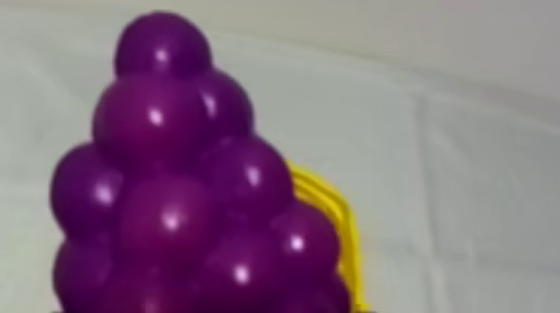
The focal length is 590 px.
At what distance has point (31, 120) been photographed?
0.462m

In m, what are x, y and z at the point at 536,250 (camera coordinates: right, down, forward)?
(0.238, 0.082, 0.502)

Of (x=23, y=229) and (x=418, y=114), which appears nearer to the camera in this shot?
(x=23, y=229)

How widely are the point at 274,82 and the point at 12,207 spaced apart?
0.255m

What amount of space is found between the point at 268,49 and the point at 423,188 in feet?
0.636

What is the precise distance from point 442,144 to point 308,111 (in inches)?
5.16

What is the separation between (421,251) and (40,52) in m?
0.378

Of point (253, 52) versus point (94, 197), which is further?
point (253, 52)

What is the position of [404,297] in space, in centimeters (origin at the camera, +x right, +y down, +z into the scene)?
(10.1, 11.1, 45.5)

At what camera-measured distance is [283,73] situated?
21.39 inches

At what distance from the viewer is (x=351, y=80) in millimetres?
556

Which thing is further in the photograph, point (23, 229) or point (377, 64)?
point (377, 64)

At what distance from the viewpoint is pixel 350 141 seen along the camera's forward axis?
0.520 meters

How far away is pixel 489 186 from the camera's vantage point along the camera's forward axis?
526mm

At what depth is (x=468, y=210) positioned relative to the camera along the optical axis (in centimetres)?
50.7

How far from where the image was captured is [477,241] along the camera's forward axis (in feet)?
1.619

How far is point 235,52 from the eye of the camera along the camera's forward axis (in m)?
0.546
